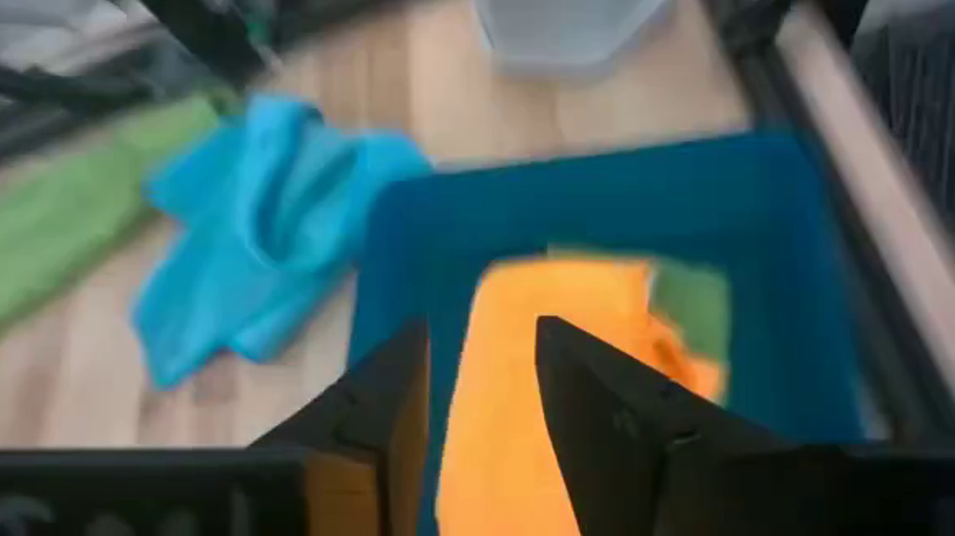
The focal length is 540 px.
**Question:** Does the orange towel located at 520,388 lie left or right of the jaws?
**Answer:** right

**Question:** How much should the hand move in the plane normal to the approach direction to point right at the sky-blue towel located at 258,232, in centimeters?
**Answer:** 11.6 cm left and 5.3 cm down

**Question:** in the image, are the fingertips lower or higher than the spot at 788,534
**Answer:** higher

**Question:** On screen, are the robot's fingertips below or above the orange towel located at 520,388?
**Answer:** above

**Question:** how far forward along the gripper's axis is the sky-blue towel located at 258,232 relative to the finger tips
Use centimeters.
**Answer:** roughly 20.9 cm

